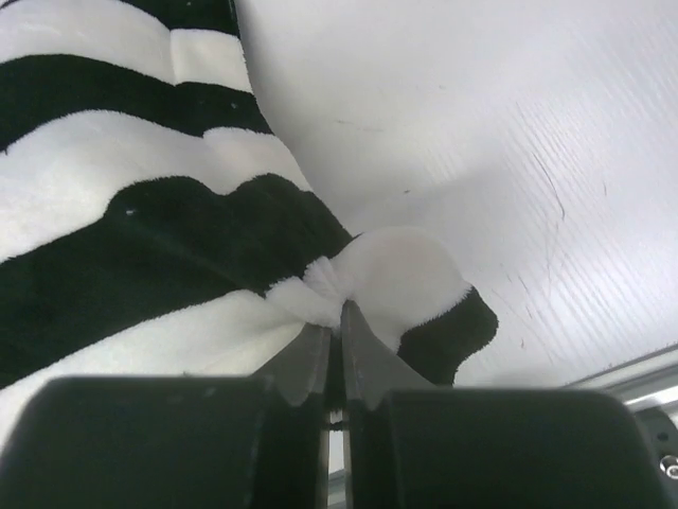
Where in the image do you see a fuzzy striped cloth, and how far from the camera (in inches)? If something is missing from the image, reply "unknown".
x=137, y=245, 7.2 inches

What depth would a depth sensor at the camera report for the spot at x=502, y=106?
10.8 inches

